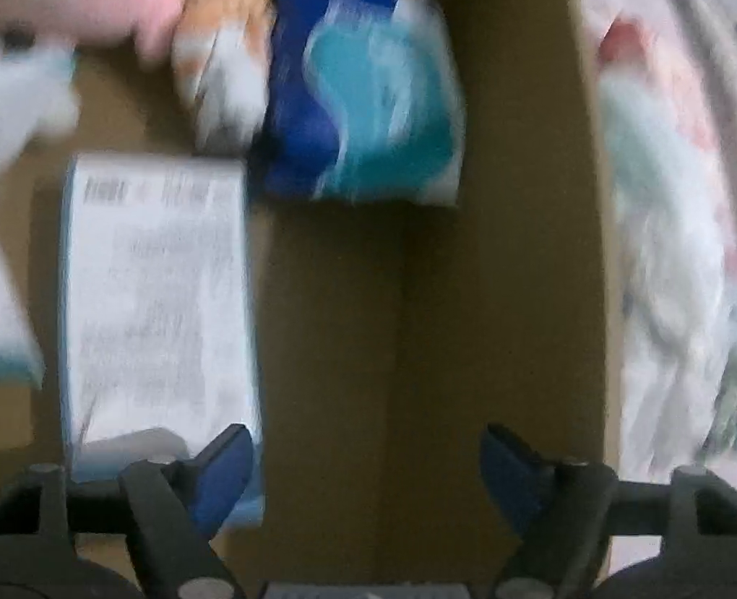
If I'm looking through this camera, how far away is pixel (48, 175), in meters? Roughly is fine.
About 0.19 meters from the camera.
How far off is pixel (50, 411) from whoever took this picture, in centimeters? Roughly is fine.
Depth: 18 centimeters.
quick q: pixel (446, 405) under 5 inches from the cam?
Nope
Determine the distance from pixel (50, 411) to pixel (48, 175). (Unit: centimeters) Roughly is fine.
Looks like 10 centimeters.
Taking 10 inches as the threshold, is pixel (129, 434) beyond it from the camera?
Nope
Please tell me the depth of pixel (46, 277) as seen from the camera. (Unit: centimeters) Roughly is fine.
Looks like 19 centimeters.
